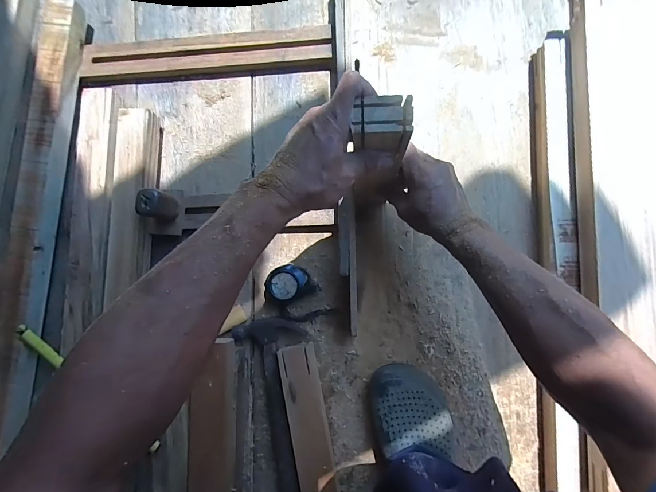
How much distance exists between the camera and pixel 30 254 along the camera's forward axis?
1.733ft

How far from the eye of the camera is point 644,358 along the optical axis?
259 mm

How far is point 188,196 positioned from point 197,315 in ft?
1.18

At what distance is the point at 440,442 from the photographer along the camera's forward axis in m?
0.44

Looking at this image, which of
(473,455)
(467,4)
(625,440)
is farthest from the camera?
(467,4)

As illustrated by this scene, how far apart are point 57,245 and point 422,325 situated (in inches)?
24.55

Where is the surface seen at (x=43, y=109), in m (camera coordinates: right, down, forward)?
(-0.469, -0.225, 0.537)

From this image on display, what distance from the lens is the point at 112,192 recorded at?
1.687ft

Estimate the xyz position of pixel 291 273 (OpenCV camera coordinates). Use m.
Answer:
(-0.055, 0.042, 0.490)

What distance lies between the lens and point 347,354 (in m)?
0.51

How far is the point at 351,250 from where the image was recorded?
0.47m

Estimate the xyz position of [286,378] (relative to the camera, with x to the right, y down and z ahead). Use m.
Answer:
(-0.062, 0.196, 0.485)

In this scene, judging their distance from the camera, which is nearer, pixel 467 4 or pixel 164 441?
pixel 164 441

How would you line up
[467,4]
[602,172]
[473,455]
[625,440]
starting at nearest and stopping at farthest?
[625,440] → [602,172] → [473,455] → [467,4]

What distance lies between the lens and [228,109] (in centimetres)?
56.3

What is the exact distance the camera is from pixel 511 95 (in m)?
0.52

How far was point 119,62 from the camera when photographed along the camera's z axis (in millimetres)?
570

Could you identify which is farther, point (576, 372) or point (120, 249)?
point (120, 249)

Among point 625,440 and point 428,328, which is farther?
point 428,328

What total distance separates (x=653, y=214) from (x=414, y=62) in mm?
403

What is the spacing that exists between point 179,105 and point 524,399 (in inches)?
28.73

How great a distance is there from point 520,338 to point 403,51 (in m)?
0.48

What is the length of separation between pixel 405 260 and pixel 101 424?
421mm
